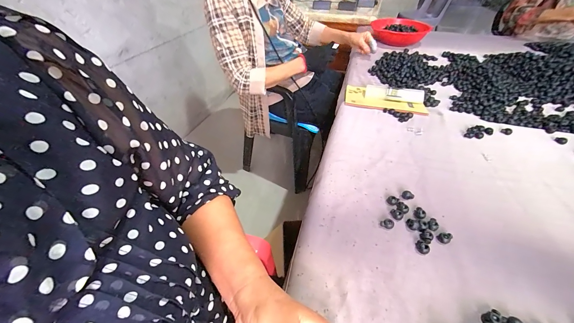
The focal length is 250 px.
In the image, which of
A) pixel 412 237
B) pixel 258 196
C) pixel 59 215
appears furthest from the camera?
pixel 258 196

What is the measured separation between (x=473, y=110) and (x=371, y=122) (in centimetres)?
31.7

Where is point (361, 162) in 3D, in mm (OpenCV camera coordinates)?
(154, 1, 509)

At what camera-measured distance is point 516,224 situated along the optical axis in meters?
0.401

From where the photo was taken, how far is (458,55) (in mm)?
1001

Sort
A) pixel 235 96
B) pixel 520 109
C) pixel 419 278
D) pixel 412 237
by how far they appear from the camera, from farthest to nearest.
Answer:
pixel 235 96, pixel 520 109, pixel 412 237, pixel 419 278

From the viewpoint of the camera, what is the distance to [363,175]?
0.480 m

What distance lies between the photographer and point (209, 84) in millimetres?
1633

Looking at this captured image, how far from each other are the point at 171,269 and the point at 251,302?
8.5 cm

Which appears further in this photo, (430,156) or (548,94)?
(548,94)

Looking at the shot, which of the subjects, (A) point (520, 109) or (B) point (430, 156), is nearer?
(B) point (430, 156)

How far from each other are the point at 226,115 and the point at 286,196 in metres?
0.910

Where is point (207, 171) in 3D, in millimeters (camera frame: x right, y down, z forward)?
(-110, 14, 342)

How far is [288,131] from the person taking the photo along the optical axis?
104.0 cm

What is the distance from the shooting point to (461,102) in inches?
28.37

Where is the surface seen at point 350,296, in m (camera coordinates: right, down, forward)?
(0.081, 0.173, 0.317)

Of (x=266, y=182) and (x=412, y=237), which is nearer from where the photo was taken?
(x=412, y=237)

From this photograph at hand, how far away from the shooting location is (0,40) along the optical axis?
0.501ft

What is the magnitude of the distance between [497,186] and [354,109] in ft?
1.150

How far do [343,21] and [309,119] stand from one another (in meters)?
1.281

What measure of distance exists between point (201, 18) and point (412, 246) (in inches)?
60.21

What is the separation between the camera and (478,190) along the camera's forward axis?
454 millimetres

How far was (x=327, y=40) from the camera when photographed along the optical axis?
3.421 feet
